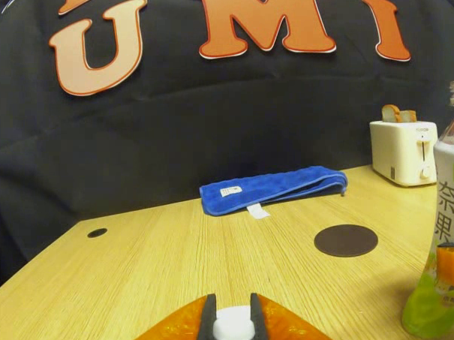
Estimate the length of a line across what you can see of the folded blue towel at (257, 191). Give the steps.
True size ≈ 36.0 cm
Opposite edges: (201, 202), (346, 176)
Size in the image = √((346 − 201)² + (202 − 176)²) = 147 px
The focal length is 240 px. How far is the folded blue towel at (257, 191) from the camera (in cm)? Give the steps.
Distance from the camera = focal length × true size / size in the image = 240 × 36.0 / 147 = 58.8 cm
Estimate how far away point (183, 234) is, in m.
0.480
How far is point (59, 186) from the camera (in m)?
0.598
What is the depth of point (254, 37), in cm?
48.3
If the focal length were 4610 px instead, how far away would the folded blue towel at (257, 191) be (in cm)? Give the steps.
Distance from the camera = focal length × true size / size in the image = 4610 × 36.0 / 147 = 1129.0 cm
